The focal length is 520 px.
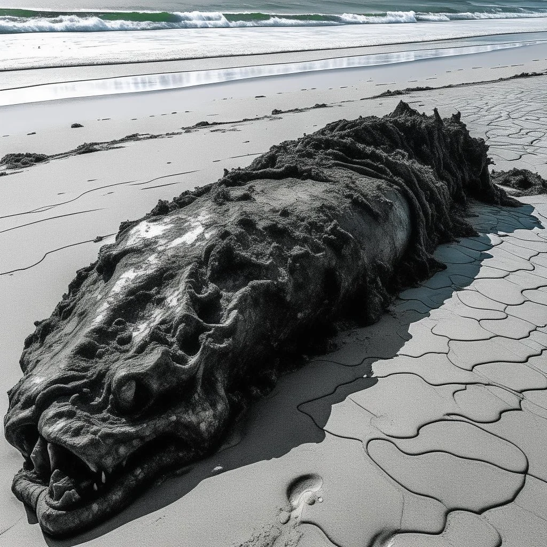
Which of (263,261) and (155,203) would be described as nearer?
(263,261)

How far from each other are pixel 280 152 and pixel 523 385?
2127 millimetres

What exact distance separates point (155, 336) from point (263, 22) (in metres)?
26.4

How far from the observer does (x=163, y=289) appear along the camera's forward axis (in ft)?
7.27

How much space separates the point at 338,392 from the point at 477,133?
20.4ft

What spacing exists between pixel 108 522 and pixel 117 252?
1.20m

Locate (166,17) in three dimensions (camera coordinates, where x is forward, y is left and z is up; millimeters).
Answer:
(24125, 4966, 11851)

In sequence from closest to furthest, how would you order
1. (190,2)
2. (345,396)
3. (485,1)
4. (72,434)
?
(72,434) → (345,396) → (190,2) → (485,1)

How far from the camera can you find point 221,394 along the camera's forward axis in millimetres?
2004

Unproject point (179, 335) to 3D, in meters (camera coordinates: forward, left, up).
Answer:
(1.98, 0.36, -0.24)

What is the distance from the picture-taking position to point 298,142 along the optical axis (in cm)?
384

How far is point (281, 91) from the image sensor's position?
10367 mm

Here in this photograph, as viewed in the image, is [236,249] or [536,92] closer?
[236,249]

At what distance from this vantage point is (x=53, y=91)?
10.2 metres

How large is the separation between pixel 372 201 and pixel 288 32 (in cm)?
2236

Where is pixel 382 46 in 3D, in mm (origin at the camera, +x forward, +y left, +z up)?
(19656, -4106, 8566)

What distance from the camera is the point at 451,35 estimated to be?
952 inches

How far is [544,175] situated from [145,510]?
5597 millimetres

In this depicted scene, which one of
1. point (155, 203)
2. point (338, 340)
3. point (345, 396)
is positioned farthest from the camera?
point (155, 203)

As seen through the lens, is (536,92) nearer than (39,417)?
No

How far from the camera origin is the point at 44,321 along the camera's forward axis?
244cm

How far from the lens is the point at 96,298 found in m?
2.29

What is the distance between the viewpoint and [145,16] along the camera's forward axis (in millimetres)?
23922
